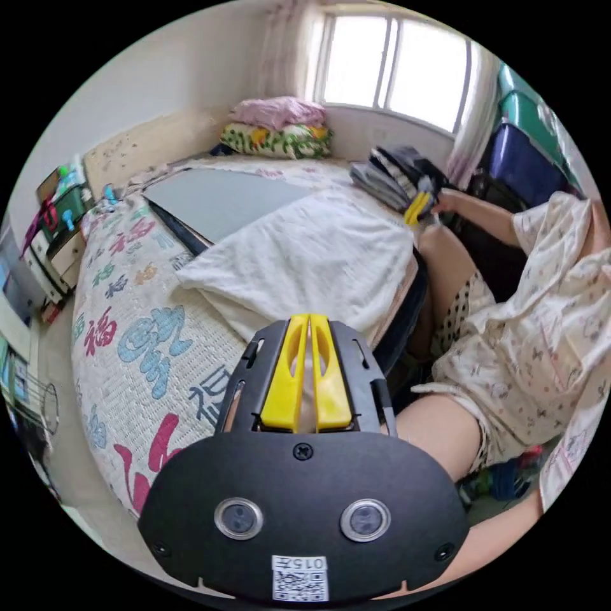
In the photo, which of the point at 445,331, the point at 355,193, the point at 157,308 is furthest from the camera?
the point at 355,193

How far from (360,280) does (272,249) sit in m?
0.250

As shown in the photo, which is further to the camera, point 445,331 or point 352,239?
point 445,331

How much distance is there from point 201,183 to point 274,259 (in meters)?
1.020

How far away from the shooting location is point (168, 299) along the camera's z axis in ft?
1.292

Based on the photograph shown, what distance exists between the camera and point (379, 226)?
23.91 inches

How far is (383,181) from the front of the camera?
900 millimetres

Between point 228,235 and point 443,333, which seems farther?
point 443,333

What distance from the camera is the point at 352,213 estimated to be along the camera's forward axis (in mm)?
631

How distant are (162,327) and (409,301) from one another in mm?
670

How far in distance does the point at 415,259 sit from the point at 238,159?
80.06 inches

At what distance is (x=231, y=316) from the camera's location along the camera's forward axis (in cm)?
38.4

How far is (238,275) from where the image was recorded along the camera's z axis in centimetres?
41.4

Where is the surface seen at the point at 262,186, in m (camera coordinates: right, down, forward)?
(-0.245, -0.660, 0.793)

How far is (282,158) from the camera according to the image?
1.456 m

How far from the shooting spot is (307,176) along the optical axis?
1038 mm

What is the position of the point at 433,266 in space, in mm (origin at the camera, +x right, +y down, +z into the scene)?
(538, -193, 650)

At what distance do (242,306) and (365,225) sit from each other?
503 mm

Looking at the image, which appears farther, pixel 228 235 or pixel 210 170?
pixel 210 170

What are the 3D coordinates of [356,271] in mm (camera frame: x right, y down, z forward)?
(127, -108, 465)

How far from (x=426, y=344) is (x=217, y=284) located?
935 millimetres

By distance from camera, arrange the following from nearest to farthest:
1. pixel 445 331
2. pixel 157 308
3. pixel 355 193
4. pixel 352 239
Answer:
pixel 157 308, pixel 352 239, pixel 445 331, pixel 355 193

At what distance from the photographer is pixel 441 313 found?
656mm
